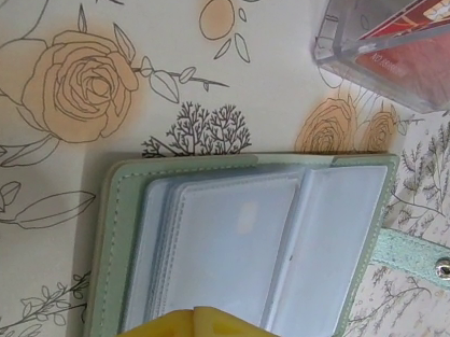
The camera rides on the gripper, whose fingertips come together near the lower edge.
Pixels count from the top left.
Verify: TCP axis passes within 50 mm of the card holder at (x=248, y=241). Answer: yes
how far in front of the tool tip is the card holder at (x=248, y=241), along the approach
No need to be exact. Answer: around 2 in
